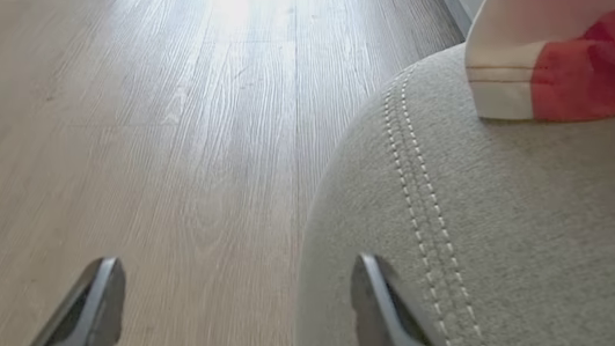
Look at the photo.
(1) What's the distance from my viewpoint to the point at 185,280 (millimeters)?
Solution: Around 620 millimeters.
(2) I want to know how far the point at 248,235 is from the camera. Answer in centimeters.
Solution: Maybe 68.1 centimeters.
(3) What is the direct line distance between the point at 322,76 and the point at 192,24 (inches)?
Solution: Approximately 13.9 inches.
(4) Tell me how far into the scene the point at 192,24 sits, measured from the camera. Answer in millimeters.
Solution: Estimated at 1182 millimeters.
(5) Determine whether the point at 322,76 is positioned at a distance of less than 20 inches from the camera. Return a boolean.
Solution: False
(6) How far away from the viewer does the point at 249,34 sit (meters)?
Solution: About 1.135 meters.
